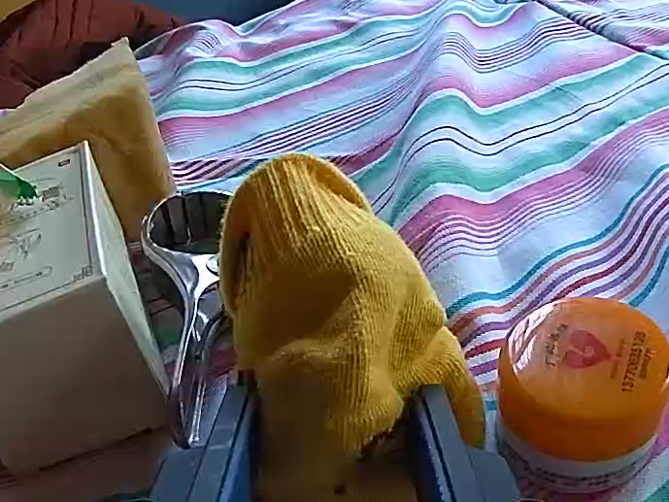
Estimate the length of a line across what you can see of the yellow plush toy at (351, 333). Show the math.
True span ≈ 4.2 cm
Endpoints: (237, 355), (444, 316)
Span in pixels = √((444 − 237)² + (355 − 316)²) = 211 px
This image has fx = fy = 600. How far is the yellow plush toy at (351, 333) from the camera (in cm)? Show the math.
Distance = focal length × true span / span in pixels = 600 × 4.2 / 211 = 11.9 cm
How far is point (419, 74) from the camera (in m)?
0.311
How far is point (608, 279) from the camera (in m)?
0.173
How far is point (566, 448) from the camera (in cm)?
11.1
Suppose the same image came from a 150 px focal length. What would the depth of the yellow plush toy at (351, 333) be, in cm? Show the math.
Distance = focal length × true span / span in pixels = 150 × 4.2 / 211 = 3.0 cm
